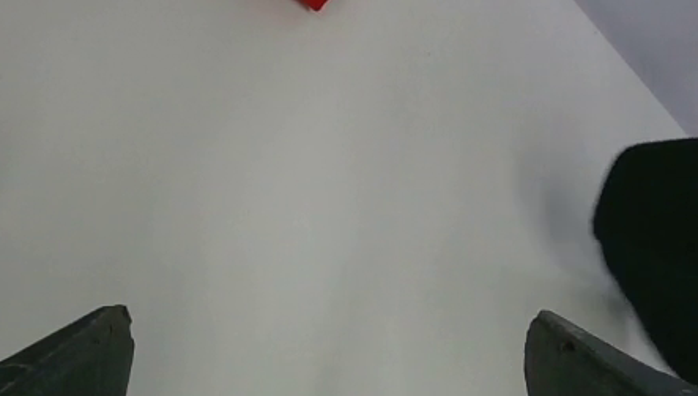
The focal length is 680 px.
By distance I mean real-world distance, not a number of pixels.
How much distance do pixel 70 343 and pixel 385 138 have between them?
322 millimetres

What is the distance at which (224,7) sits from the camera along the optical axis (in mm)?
370

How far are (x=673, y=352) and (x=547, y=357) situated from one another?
15.27 inches

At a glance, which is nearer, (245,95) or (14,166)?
(14,166)

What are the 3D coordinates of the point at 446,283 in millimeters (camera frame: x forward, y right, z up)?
(421, 60, -53)

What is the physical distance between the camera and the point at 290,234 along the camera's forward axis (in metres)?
0.353

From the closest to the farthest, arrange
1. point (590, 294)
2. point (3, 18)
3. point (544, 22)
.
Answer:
point (3, 18), point (590, 294), point (544, 22)

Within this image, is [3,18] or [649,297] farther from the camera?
[649,297]

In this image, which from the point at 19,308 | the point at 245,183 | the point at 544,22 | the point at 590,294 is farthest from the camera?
the point at 544,22

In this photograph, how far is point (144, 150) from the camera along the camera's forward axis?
31.1 cm

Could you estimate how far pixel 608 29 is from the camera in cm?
70.3

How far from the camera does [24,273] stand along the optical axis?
260 mm

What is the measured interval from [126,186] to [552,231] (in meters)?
0.335

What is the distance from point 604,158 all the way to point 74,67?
0.463m

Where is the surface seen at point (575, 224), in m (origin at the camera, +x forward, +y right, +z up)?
(0.543, 0.178, -0.022)

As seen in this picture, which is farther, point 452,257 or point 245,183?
point 452,257

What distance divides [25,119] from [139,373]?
11.6 centimetres

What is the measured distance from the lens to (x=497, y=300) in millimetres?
450

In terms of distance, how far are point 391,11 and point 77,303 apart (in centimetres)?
29.2

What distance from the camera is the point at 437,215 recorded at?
1.423 ft

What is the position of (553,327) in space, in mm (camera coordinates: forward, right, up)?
(132, 39, -25)

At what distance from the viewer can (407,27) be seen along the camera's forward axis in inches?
18.54

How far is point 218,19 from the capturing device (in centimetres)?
36.4
